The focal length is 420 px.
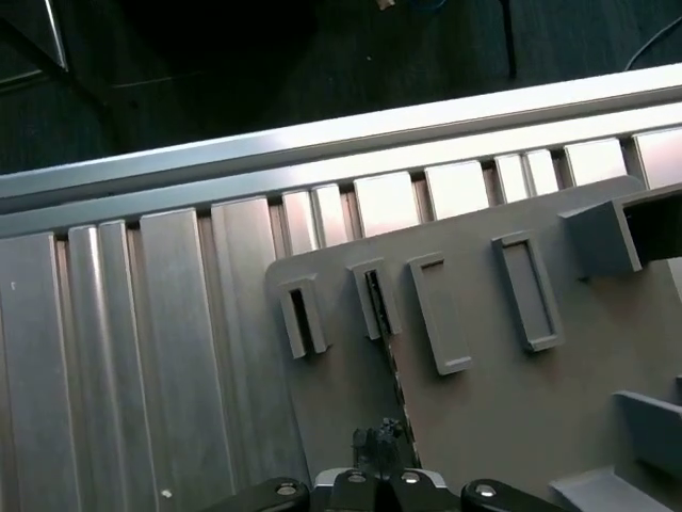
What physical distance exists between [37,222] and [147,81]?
3.252 ft

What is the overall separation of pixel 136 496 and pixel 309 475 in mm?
89

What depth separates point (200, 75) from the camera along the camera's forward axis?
1.057 meters

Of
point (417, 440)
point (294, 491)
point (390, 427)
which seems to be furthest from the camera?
point (417, 440)

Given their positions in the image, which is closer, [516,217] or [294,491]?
[294,491]

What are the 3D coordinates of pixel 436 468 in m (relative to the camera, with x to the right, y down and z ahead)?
(0.048, 0.103, 0.210)

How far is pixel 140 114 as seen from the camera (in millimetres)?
1053

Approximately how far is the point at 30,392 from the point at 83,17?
1.205 metres

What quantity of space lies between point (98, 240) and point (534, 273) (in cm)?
22.7

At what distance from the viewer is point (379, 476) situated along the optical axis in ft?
0.420

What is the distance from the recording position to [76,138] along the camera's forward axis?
1058 millimetres

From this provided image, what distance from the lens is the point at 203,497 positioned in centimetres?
21.3

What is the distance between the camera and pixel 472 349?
215mm

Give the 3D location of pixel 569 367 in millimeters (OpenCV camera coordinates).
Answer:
(117, 54, 214)

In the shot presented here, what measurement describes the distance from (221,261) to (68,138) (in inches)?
42.82

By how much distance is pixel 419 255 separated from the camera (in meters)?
0.219

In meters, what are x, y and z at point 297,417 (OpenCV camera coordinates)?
(-0.021, 0.079, 0.213)

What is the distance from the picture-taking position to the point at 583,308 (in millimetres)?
216

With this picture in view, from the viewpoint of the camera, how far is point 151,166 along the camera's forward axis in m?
0.228

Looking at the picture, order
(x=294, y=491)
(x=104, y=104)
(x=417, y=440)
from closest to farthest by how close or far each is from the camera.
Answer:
(x=294, y=491)
(x=417, y=440)
(x=104, y=104)

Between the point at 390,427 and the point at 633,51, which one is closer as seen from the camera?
the point at 390,427

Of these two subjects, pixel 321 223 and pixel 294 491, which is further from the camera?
pixel 321 223

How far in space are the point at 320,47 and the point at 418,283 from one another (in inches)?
40.80
